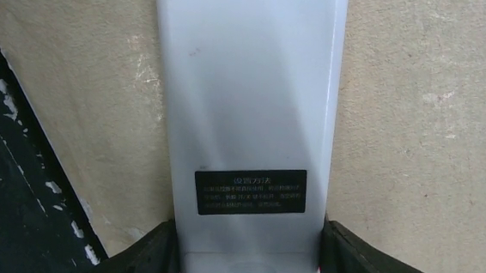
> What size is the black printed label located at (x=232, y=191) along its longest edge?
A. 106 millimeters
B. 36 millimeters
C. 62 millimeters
B. 36 millimeters
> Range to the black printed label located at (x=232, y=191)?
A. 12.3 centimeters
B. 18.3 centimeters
A. 12.3 centimeters
